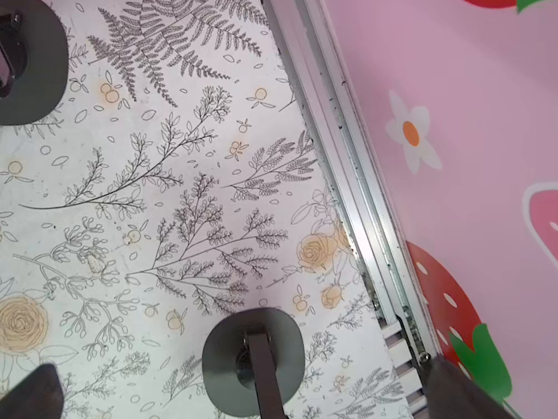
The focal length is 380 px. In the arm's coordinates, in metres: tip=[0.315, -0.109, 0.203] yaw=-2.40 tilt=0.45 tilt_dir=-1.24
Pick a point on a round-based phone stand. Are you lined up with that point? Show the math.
Round-based phone stand: pixel (226, 357)
Going straight down, the gripper lands at: (191, 230)
Error right in the picture ≈ 0.026 m
Error up in the picture ≈ -0.094 m
Picture right, in the arm's axes = (cos(yaw), sin(yaw)) = (cos(-2.40), sin(-2.40)) = (-0.737, -0.675)
Picture up, in the arm's axes = (-sin(yaw), cos(yaw)) = (0.675, -0.737)
Move = error right × picture right + error up × picture up = 0.026 × (-0.737, -0.675) + (-0.094) × (0.675, -0.737) = (-0.083, 0.052) m
New position = tip + move = (0.315, -0.109) + (-0.083, 0.052) = (0.232, -0.057) m
Length of the move = √((-0.083)² + 0.052²) = 0.098 m
Lined up (within 0.02 m)? 0.098 ≥ 0.02, so no
